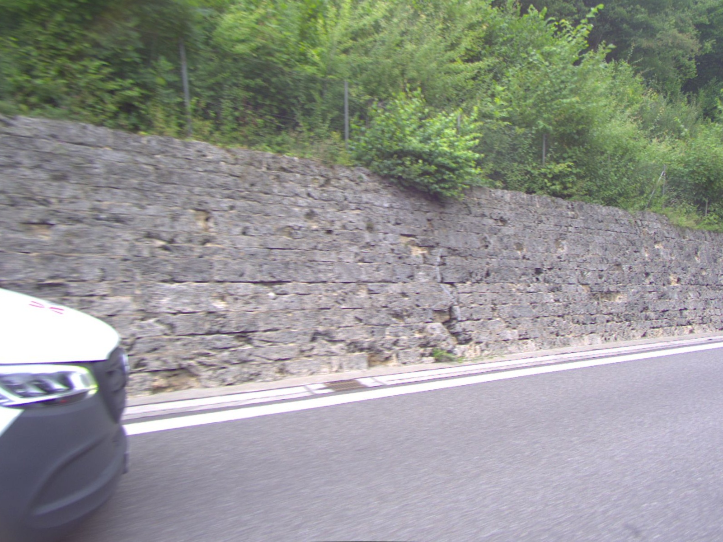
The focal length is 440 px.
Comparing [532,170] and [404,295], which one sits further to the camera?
[532,170]

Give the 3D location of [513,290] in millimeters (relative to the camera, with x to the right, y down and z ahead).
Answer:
(2935, 360, 8561)

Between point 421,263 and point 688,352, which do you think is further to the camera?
point 688,352

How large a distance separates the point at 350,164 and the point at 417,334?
317 cm

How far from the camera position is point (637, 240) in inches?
444

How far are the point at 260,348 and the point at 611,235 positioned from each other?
9.07m

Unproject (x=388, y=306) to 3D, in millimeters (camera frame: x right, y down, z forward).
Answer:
(432, 540, 7100)

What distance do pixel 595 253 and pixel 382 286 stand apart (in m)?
6.05

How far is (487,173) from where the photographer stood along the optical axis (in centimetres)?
1030

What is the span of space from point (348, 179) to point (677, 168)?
12.1 m

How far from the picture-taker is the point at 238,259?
19.9ft

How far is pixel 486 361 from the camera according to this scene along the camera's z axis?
7.32 metres

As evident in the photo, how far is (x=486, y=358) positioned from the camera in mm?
7446

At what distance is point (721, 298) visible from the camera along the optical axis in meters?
12.9

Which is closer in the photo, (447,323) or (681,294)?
(447,323)

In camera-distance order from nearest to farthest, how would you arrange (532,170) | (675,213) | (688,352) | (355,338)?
(355,338) → (688,352) → (532,170) → (675,213)

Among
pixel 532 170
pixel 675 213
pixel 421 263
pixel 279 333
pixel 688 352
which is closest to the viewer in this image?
pixel 279 333

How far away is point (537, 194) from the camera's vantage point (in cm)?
972

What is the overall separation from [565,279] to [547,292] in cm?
75

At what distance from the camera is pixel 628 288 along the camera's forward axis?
1059 centimetres

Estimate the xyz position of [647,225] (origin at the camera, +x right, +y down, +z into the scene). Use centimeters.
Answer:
(759, -117, 1175)

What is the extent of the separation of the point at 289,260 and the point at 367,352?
1.77 metres

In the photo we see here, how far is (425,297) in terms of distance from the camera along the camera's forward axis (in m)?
7.46
